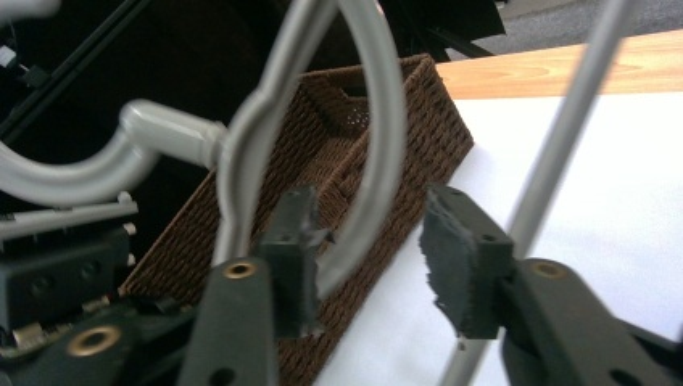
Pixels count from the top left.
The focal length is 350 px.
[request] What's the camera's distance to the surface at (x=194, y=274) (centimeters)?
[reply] Around 49.6 centimeters.
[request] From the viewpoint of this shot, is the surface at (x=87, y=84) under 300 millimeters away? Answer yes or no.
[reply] No.
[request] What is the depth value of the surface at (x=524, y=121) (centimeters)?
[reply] Around 35.2 centimeters.
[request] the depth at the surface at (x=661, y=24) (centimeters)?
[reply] Around 113.6 centimeters.
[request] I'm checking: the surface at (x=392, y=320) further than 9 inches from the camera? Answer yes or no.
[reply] Yes.
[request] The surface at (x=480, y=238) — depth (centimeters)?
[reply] Around 7.5 centimeters.
